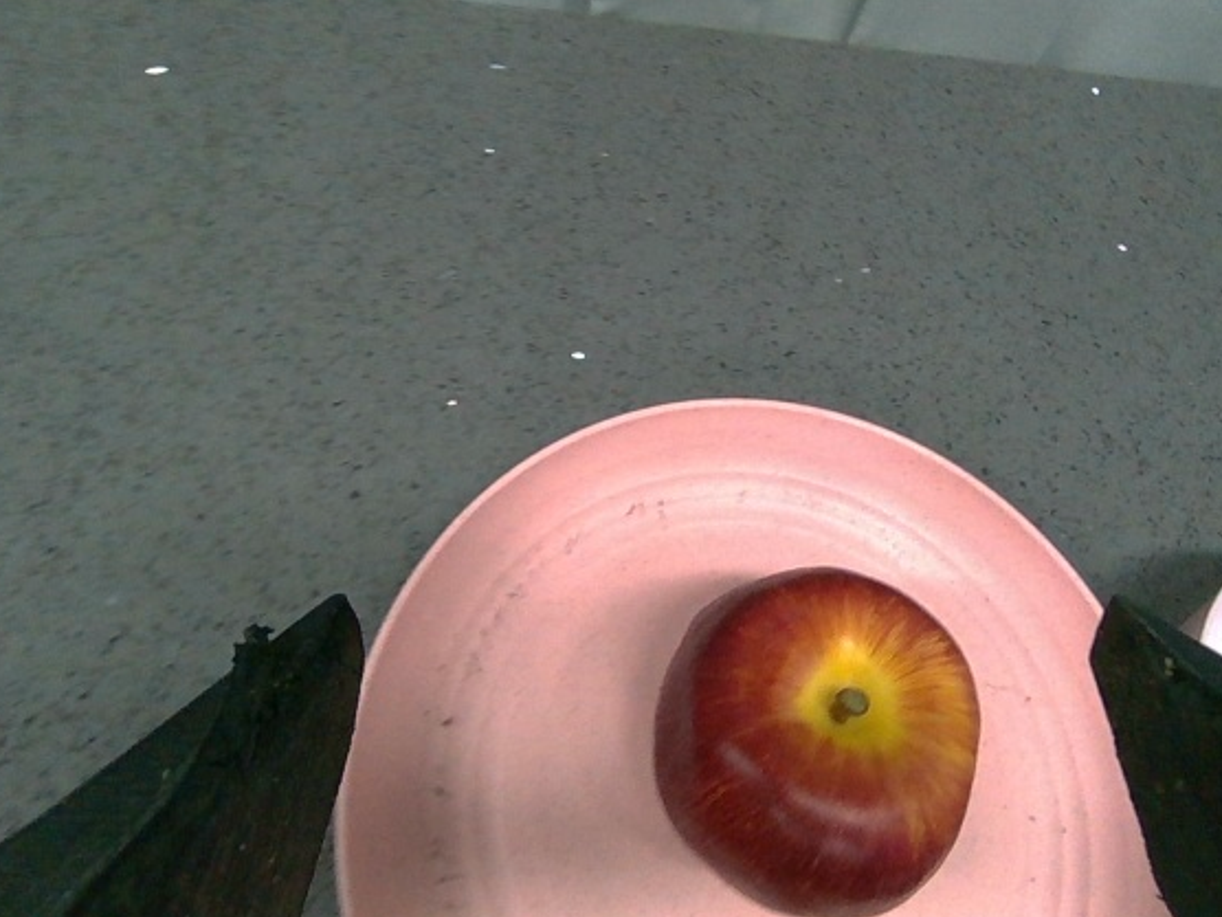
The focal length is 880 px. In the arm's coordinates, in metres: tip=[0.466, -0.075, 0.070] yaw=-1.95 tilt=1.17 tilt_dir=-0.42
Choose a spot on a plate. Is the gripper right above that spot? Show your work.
Plate: at (508, 845)
Where the gripper would land: (605, 899)
Offset right in the picture: about -0.026 m
Offset up in the picture: about 0.012 m
Picture right, in the arm's axes = (cos(yaw), sin(yaw)) = (cos(-1.95), sin(-1.95)) = (-0.370, -0.929)
Picture up, in the arm's axes = (-sin(yaw), cos(yaw)) = (0.929, -0.370)
Move = offset right * picture right + offset up * picture up = -0.026 * (-0.370, -0.929) + 0.012 * (0.929, -0.370) = (0.021, 0.020) m
Goal = tip + move = (0.466, -0.075) + (0.021, 0.020) = (0.487, -0.055) m
Length of the move = sqrt(0.021^2 + 0.020^2) = 0.029 m
Lined up (within 0.02 m)? 0.029 >= 0.02, so no
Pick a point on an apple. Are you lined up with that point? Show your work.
Apple: at (816, 746)
Where the gripper would land: (605, 899)
Offset right in the picture: about 0.038 m
Offset up in the picture: about 0.018 m
Picture right, in the arm's axes = (cos(yaw), sin(yaw)) = (cos(-1.95), sin(-1.95)) = (-0.370, -0.929)
Picture up, in the arm's axes = (-sin(yaw), cos(yaw)) = (0.929, -0.370)
Move = offset right * picture right + offset up * picture up = 0.038 * (-0.370, -0.929) + 0.018 * (0.929, -0.370) = (0.003, -0.042) m
Goal = tip + move = (0.466, -0.075) + (0.003, -0.042) = (0.469, -0.117) m
Length of the move = sqrt(0.003^2 + (-0.042)^2) = 0.042 m
Lined up (within 0.02 m)? 0.042 >= 0.02, so no
